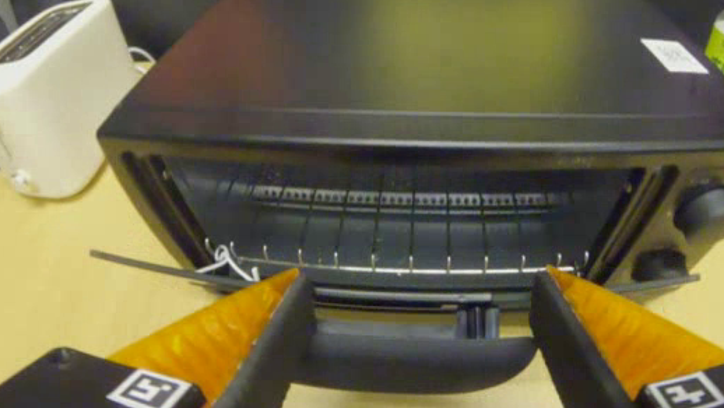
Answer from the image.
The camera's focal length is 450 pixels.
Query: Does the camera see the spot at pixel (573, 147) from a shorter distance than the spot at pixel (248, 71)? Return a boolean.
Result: true
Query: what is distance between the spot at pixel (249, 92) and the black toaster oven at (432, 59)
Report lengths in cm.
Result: 8.6 centimetres
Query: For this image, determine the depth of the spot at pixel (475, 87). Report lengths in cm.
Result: 17.9 centimetres
